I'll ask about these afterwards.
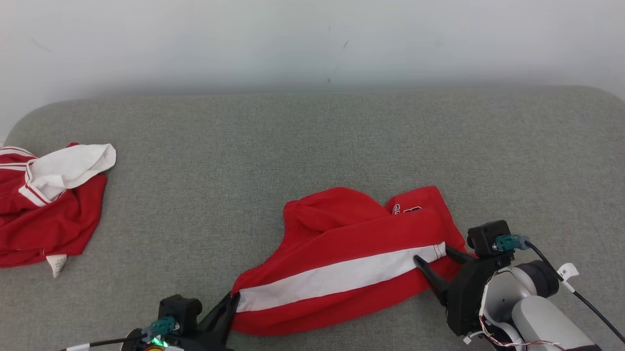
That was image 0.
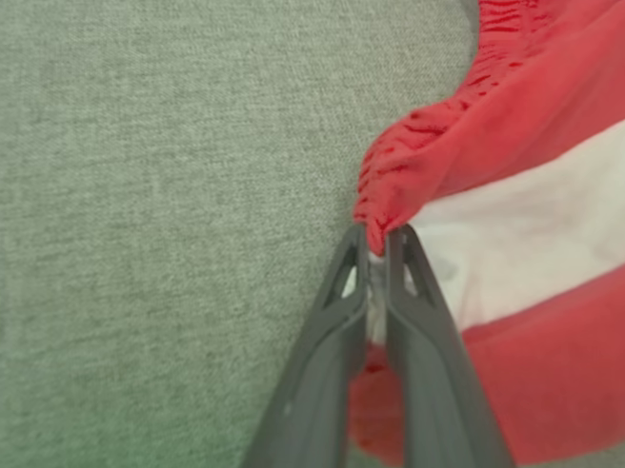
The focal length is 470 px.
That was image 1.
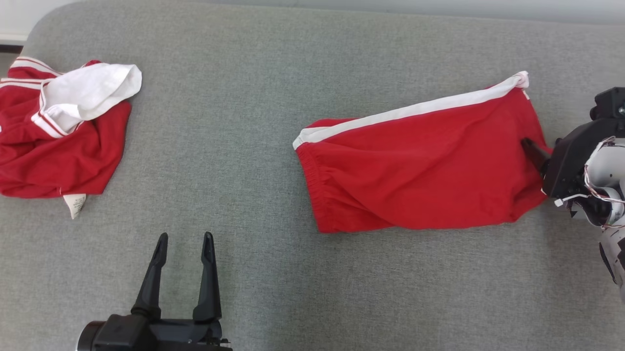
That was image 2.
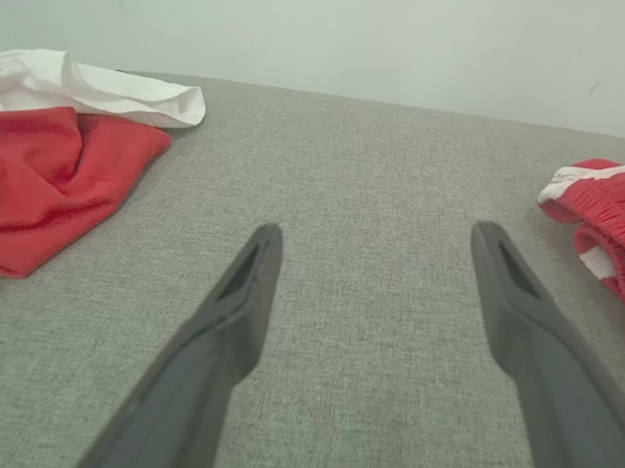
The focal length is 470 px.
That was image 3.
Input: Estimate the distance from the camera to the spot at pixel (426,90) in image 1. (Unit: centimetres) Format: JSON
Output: {"estimate_cm": 14.6}
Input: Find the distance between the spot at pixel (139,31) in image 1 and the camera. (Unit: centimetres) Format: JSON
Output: {"estimate_cm": 14.6}
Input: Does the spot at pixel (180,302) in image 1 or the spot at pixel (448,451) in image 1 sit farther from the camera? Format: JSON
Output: {"estimate": "spot at pixel (180,302) in image 1"}
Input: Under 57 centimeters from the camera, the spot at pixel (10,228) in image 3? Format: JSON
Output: {"estimate": true}
